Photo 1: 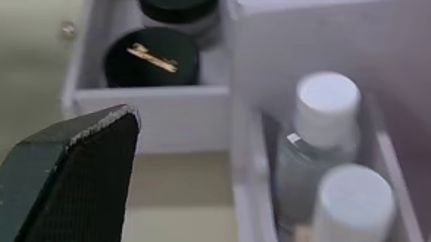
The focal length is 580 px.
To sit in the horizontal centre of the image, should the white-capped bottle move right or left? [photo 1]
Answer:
Left.
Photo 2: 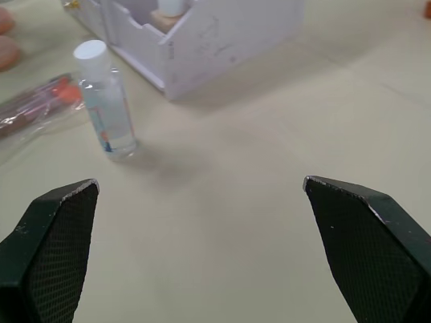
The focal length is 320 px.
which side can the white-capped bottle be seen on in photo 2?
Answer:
Left.
